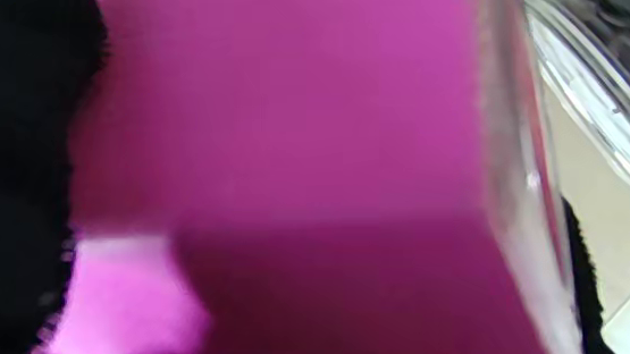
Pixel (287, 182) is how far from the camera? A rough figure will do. roughly 7 cm
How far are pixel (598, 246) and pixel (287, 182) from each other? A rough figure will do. roughly 49 cm
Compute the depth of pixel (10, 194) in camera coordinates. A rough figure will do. roughly 6 cm
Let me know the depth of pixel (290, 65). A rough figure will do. roughly 8 cm
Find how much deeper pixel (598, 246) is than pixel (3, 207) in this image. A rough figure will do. roughly 44 cm
